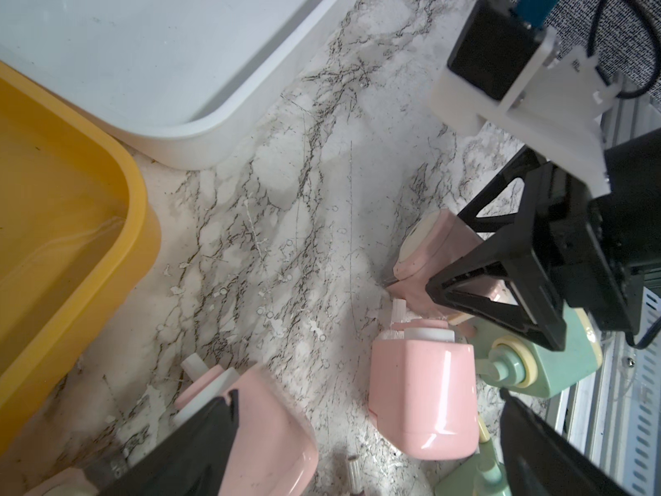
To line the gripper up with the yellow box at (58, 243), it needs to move 21.1 centimetres left.
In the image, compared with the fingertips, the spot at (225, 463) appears lower.
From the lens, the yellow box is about 19.3 centimetres away.
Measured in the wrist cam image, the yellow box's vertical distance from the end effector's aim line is 0.6 centimetres up.
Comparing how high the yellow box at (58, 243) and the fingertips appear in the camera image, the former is higher.
